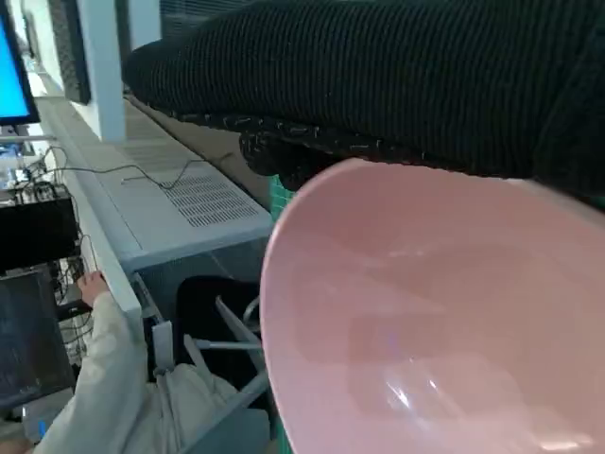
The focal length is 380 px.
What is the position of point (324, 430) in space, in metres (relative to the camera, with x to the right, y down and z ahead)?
(0.010, 0.088, 0.163)

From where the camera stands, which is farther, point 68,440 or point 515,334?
point 68,440

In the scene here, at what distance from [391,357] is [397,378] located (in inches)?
0.41

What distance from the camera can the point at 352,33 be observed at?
0.06 metres

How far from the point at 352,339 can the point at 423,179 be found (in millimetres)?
84

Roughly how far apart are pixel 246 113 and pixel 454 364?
14.5 cm

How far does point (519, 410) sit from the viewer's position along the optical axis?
0.477ft

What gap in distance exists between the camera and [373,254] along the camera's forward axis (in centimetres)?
15.3

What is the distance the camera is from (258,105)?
0.217 feet

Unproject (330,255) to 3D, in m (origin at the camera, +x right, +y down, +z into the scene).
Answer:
(0.011, 0.012, 0.151)

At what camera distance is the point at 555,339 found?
129mm

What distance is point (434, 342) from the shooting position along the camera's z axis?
0.543 ft

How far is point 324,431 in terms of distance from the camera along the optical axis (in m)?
0.16

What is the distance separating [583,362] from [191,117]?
139mm

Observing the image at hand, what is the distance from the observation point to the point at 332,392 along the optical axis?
167 millimetres
